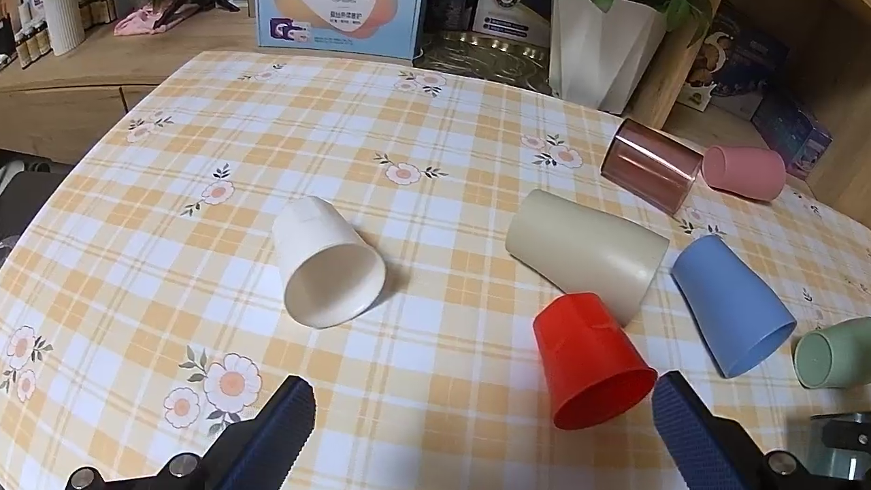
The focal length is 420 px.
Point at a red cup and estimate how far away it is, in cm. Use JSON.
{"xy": [595, 373], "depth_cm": 20.5}
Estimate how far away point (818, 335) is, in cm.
27.8
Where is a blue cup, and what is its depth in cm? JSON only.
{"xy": [742, 321], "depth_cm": 25.3}
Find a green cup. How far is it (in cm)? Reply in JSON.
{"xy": [825, 358], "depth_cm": 26.5}
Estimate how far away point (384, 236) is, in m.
0.31
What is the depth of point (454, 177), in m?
0.37
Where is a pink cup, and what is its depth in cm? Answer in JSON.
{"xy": [754, 173], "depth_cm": 43.5}
